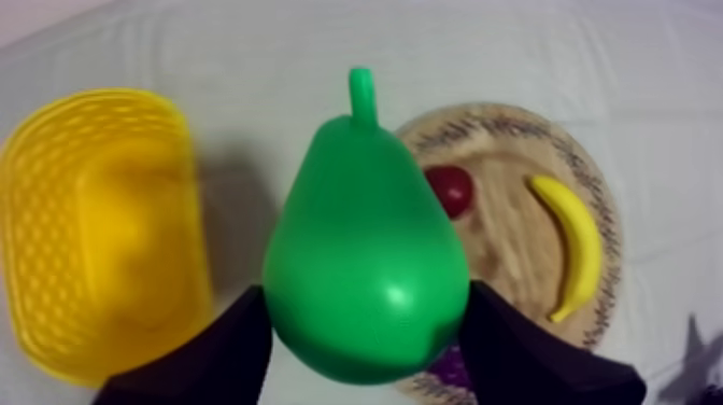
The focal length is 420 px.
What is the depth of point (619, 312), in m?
0.430
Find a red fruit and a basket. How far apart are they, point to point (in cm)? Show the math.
Red fruit: pixel (448, 178), depth ≈ 36.6 cm
Basket: pixel (103, 252), depth ≈ 36.7 cm
Gap in the image plane ≈ 34.9 cm
Depth gap = 36.7 - 36.6 = 0.1 cm
Distance = √(gap in the image plane² + depth gap²) = √(34.9² + 0.1²) = 34.9 cm
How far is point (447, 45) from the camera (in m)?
0.426
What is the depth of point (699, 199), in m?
0.461
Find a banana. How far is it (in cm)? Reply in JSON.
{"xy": [568, 207], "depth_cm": 39.1}
